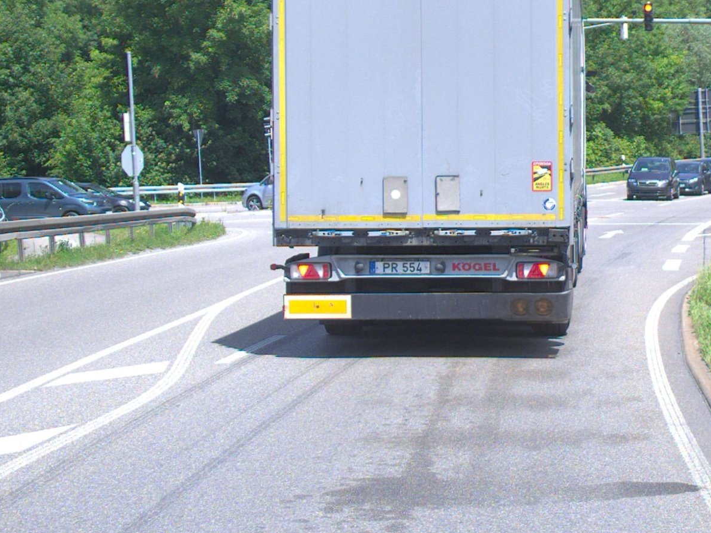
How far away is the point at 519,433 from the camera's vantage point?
1243cm

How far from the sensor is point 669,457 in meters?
11.4

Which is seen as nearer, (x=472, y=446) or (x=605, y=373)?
(x=472, y=446)

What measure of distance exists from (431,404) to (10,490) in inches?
174

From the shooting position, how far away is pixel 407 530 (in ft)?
30.0

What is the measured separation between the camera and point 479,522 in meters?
9.28

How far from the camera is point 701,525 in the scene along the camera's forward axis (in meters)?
9.22

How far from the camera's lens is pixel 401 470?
10855 mm

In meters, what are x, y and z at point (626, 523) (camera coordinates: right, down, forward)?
(1.22, 1.15, 9.22)

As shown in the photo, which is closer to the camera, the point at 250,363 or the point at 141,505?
the point at 141,505

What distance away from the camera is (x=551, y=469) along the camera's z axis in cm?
1111

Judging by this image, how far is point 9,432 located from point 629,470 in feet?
13.1

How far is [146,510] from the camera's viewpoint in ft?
31.7

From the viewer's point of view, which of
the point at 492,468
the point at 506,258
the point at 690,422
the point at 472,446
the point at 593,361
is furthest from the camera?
the point at 506,258

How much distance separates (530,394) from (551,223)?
2385 millimetres

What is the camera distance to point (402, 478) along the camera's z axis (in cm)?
1066

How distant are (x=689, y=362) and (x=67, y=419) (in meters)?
6.06

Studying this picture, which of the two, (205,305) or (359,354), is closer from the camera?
(359,354)

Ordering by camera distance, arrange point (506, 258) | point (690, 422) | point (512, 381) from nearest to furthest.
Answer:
point (690, 422) < point (512, 381) < point (506, 258)

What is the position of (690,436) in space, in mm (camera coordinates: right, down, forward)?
(2022, 1024, 12370)

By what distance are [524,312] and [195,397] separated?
3.41 meters

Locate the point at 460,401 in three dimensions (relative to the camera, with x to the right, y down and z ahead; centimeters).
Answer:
(74, 94, 1438)

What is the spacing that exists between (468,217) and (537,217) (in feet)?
1.85
